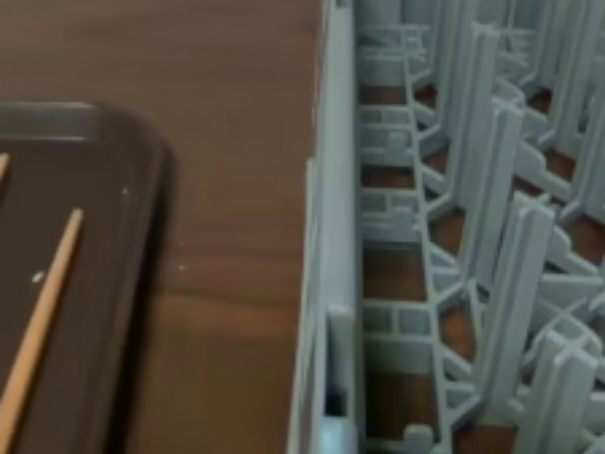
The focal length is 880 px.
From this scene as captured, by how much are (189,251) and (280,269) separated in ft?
0.129

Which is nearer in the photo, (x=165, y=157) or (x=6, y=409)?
(x=6, y=409)

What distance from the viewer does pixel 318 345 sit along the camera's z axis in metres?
0.198

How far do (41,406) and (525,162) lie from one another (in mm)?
231

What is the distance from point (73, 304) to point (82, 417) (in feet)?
0.173

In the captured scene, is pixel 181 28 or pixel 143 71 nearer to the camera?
pixel 143 71

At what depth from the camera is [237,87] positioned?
18.47 inches

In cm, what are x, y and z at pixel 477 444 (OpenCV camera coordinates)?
(5.4, 6.8, 28.8)

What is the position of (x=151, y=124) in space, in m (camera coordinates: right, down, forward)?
(-0.077, -0.052, 0.438)

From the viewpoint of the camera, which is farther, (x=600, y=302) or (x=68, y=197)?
(x=68, y=197)

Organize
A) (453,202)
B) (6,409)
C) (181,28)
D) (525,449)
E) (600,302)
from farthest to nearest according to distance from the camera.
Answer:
(181,28) → (453,202) → (600,302) → (6,409) → (525,449)

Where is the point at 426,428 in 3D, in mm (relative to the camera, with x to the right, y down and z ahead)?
(36, 60, 274)

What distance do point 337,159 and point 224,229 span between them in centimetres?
13.7

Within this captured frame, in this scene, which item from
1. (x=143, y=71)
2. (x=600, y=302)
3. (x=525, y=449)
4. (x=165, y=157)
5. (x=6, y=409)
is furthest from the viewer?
(x=143, y=71)

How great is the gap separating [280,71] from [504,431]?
0.255 m

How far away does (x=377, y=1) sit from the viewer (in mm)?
475

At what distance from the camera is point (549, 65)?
1.498 ft

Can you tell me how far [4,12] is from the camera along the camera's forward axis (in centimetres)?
53.1

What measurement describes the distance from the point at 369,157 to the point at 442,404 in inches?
5.56

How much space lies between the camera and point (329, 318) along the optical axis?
20.2 centimetres

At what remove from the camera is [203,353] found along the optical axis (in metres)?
0.323

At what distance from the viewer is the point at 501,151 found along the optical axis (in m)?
0.298

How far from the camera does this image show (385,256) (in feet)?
1.164
